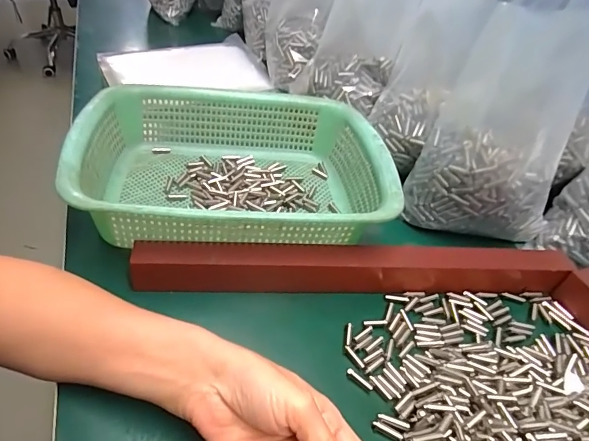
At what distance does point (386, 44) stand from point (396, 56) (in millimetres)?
20

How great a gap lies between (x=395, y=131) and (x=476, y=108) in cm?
8.5

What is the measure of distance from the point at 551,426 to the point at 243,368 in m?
0.218

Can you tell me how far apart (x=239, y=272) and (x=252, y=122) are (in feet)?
0.724

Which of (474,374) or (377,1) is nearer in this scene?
(474,374)

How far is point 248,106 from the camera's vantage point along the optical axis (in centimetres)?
48.0

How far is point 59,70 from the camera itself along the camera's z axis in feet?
6.808

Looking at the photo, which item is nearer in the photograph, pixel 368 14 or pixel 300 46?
pixel 368 14

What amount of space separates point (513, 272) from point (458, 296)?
0.066m

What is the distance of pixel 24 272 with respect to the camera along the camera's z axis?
27.9cm

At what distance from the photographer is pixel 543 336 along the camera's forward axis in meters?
0.378

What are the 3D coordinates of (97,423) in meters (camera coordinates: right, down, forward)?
(-0.131, 0.135, 0.260)

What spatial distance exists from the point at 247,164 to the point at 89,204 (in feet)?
0.736

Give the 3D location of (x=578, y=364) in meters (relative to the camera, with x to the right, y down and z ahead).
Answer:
(0.229, 0.118, 0.355)

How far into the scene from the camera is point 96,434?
0.839 ft

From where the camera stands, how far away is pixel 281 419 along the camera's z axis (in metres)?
0.227

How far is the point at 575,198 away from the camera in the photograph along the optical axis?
446 millimetres

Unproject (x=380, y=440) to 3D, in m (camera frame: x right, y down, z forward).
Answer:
(0.059, 0.154, 0.291)

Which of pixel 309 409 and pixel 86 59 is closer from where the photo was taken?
pixel 309 409

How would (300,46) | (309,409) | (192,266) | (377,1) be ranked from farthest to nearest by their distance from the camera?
(300,46), (377,1), (192,266), (309,409)

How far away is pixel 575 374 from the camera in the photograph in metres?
0.349

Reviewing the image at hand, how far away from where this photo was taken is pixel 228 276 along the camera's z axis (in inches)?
13.54

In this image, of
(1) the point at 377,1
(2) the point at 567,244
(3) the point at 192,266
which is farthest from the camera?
(1) the point at 377,1
